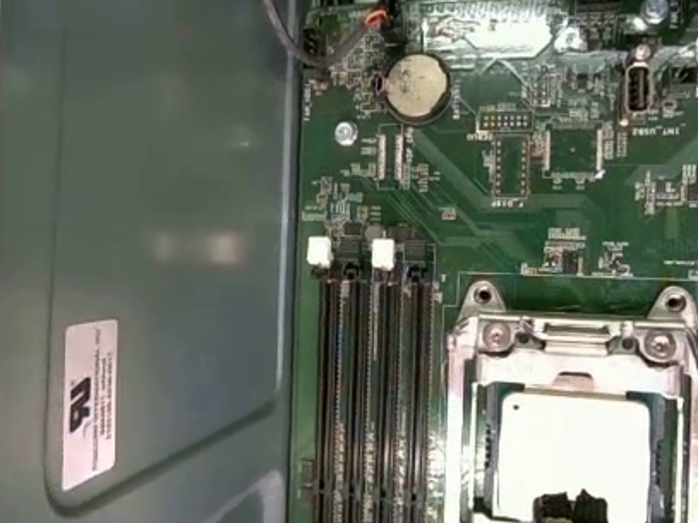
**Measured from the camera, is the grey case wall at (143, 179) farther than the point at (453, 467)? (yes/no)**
no

